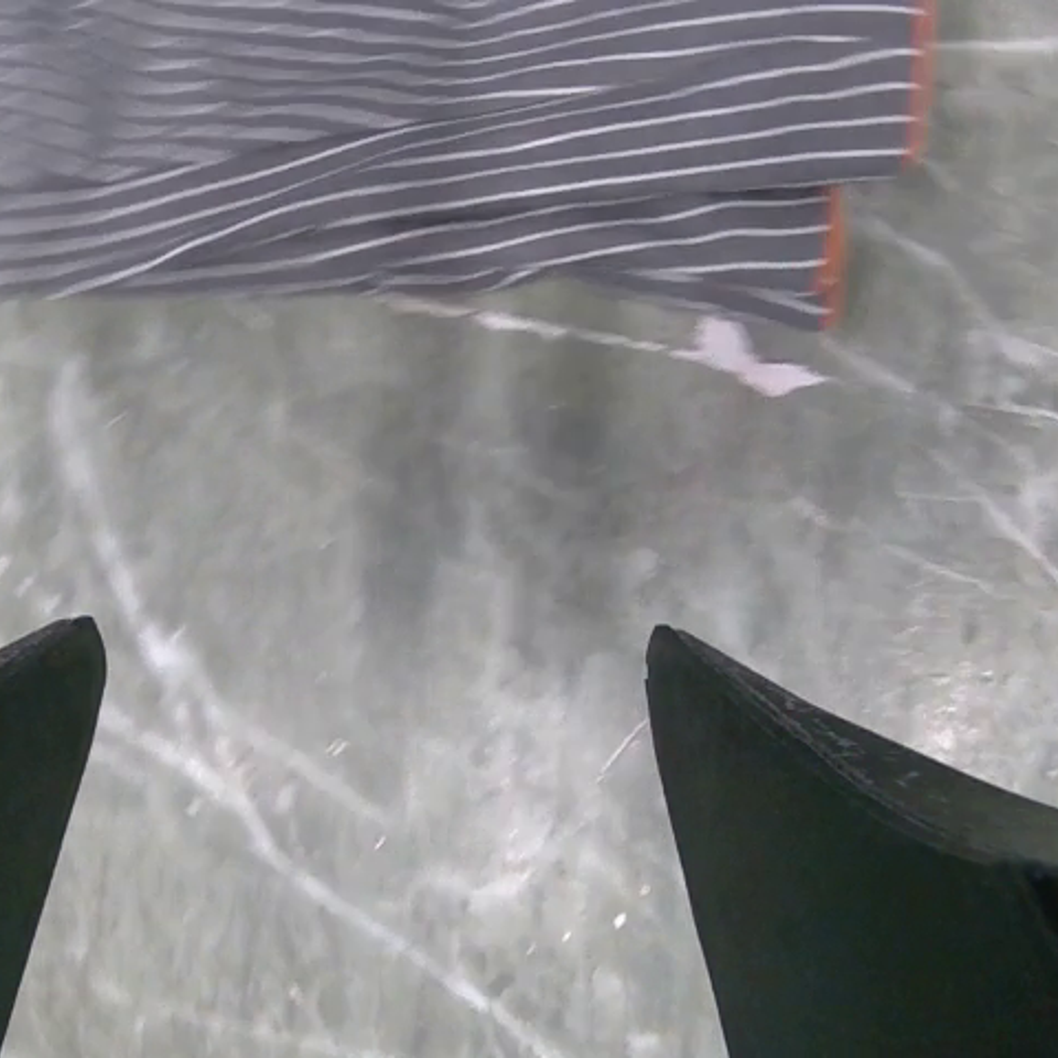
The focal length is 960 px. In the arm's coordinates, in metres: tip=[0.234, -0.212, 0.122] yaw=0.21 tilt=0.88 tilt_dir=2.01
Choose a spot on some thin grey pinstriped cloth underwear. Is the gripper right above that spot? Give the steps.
Thin grey pinstriped cloth underwear: at (441, 148)
Spot straight below the gripper: (496, 586)
Gap right in the picture ≈ -0.008 m
Gap up in the picture ≈ 0.105 m
Picture right, in the arm's axes = (cos(yaw), sin(yaw)) = (cos(0.21), sin(0.21)) = (0.978, 0.208)
Picture up, in the arm's axes = (-sin(yaw), cos(yaw)) = (-0.208, 0.978)
Move = gap right × picture right + gap up × picture up = -0.008 × (0.978, 0.208) + 0.105 × (-0.208, 0.978) = (-0.030, 0.101) m
Target = tip + move = (0.234, -0.212) + (-0.030, 0.101) = (0.204, -0.111) m
Length of the move = √((-0.030)² + 0.101²) = 0.105 m
Lined up (within 0.02 m)? 0.105 ≥ 0.02, so no
